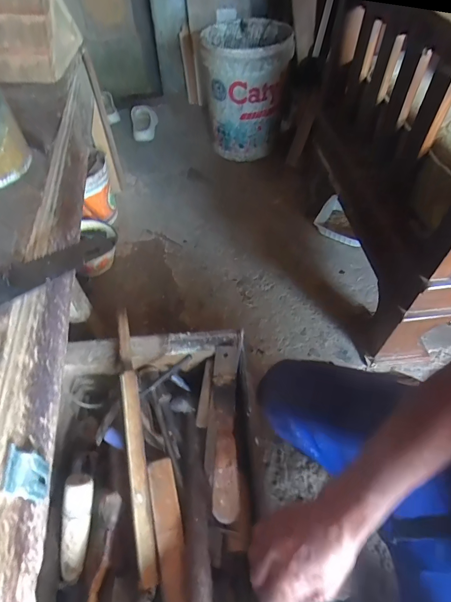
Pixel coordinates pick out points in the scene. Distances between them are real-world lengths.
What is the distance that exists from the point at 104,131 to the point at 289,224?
66.1 cm

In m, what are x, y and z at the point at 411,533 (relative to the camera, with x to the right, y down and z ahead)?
(0.202, 0.253, 0.370)

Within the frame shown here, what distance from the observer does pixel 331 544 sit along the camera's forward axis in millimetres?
347

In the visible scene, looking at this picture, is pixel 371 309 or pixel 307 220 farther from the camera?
pixel 307 220

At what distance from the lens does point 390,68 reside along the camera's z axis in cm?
68.7

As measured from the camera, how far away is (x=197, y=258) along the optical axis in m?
0.985

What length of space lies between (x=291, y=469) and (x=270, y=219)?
32.31 inches

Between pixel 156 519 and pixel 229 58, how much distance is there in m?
1.198

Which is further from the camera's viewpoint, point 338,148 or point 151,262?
point 151,262

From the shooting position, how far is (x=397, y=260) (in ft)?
2.114

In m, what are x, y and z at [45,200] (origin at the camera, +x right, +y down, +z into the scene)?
(-0.258, -0.144, 0.484)

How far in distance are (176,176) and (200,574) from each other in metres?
1.128

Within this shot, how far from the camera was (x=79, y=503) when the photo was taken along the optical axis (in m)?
0.442

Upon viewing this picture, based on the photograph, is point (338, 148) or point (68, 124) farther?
point (338, 148)

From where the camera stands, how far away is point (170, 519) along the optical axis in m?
0.440

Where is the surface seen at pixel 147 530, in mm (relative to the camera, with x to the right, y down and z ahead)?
(-100, 294, 431)

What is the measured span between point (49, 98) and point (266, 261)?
2.072 feet

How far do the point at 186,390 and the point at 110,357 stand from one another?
14.3 cm

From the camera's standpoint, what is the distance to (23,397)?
32.3cm

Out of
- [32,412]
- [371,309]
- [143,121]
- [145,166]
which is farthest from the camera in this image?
[143,121]

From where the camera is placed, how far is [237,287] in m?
0.943

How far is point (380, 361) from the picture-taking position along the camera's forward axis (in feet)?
2.590

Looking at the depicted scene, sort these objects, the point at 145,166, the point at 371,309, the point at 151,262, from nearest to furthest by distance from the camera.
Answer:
the point at 371,309 < the point at 151,262 < the point at 145,166
